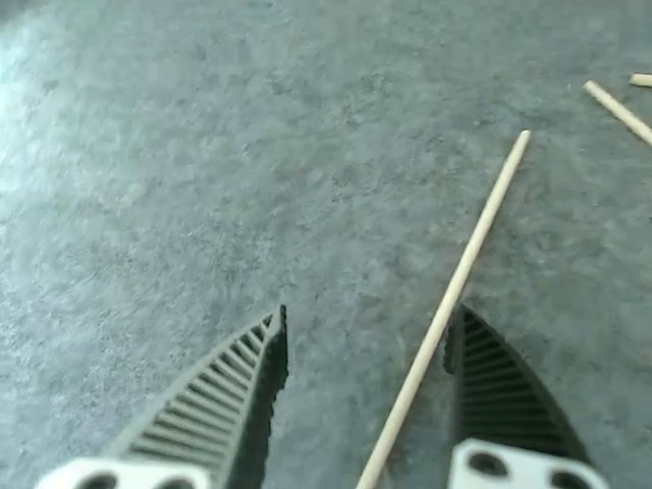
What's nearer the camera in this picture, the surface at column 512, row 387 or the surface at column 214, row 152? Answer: surface at column 512, row 387
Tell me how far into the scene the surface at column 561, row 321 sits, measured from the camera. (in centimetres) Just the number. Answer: 20.3
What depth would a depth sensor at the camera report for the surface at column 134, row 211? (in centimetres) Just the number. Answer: 24.1
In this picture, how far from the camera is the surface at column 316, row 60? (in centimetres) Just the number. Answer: 28.2
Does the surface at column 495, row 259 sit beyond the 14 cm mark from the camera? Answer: yes
